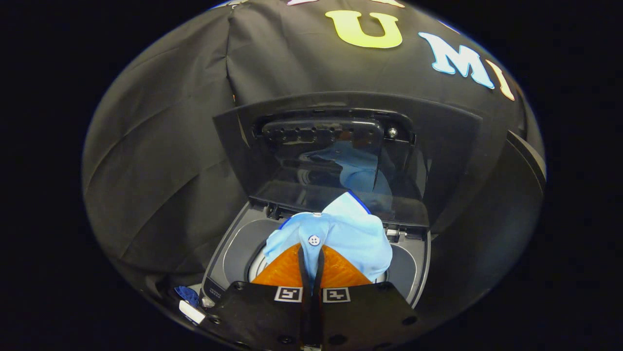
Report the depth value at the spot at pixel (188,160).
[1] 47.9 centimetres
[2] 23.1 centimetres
[1] 47.9 centimetres
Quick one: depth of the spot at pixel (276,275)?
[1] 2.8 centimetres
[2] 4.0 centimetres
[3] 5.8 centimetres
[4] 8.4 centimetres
[4] 8.4 centimetres
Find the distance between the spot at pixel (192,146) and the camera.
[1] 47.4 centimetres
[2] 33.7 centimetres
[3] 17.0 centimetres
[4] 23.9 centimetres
[1] 47.4 centimetres
